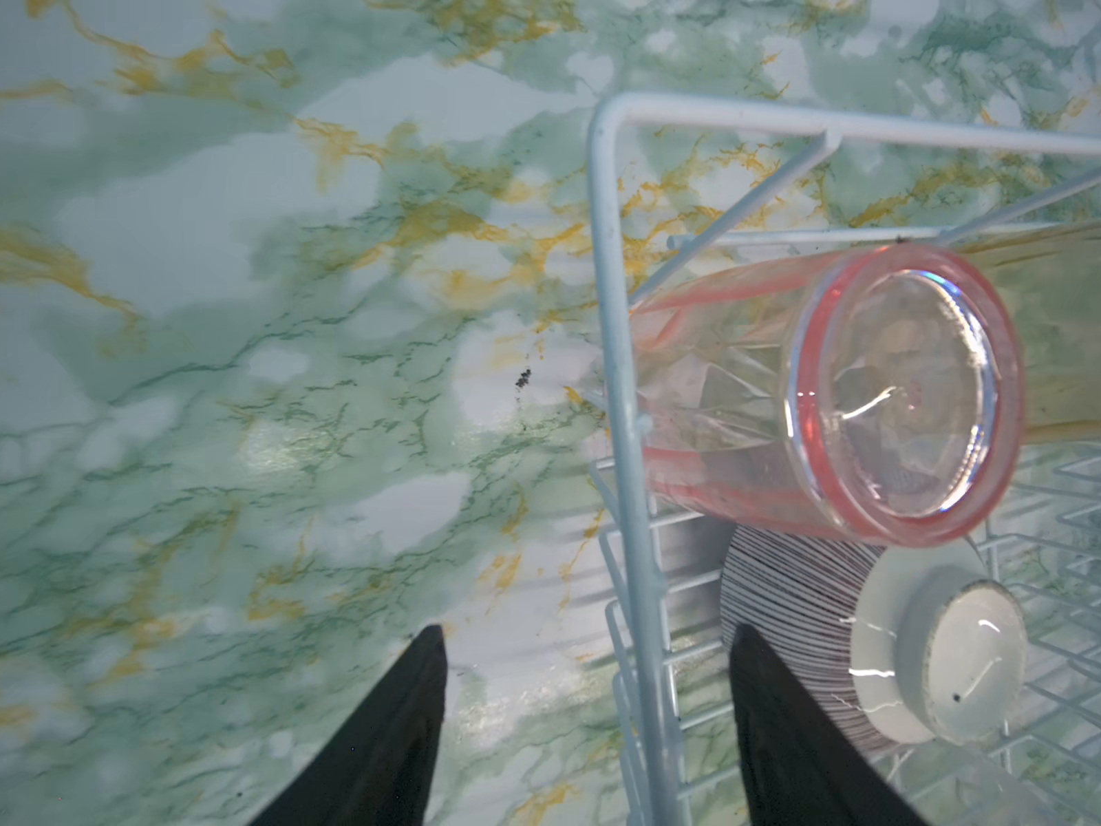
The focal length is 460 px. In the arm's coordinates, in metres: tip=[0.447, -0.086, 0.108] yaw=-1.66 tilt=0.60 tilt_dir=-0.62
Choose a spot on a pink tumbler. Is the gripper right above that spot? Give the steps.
Pink tumbler: pixel (830, 374)
Where the gripper would land: (582, 650)
Error right in the picture ≈ 0.046 m
Error up in the picture ≈ 0.052 m
Picture right, in the arm's axes = (cos(yaw), sin(yaw)) = (cos(-1.66), sin(-1.66)) = (-0.089, -0.996)
Picture up, in the arm's axes = (-sin(yaw), cos(yaw)) = (0.996, -0.089)
Move = error right · picture right + error up · picture up = 0.046 · (-0.089, -0.996) + 0.052 · (0.996, -0.089) = (0.048, -0.050) m
New position = tip + move = (0.447, -0.086) + (0.048, -0.050) = (0.495, -0.136) m
Length of the move = √(0.048² + (-0.050)²) = 0.069 m
Lined up (within 0.02 m)? 0.069 ≥ 0.02, so no
